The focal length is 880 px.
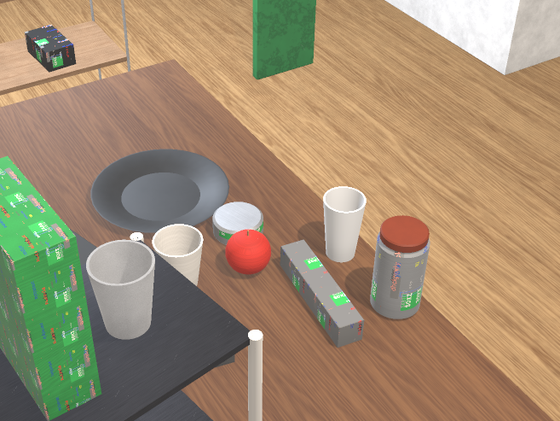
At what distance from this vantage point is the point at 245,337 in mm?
979

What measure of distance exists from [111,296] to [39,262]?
0.535 ft

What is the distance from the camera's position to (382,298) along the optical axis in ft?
4.329

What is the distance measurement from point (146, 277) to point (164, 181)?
27.09 inches

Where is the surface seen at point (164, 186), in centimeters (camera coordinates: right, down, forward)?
(-20.8, -4.3, 158.2)

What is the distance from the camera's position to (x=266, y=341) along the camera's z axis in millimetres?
1300

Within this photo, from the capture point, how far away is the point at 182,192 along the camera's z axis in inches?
61.78

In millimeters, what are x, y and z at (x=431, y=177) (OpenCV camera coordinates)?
(486, -107, 2851)

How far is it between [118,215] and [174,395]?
407mm

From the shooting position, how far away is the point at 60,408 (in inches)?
34.76

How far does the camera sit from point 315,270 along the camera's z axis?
1.361 m

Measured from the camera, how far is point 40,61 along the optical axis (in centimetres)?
276.2

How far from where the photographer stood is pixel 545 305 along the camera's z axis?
7.894 ft

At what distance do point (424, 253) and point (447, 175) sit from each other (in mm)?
1637

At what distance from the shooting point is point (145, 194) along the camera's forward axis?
1563 mm

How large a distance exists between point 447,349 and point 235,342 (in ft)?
1.441

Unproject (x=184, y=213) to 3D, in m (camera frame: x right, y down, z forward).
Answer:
(-0.165, 0.006, 1.522)
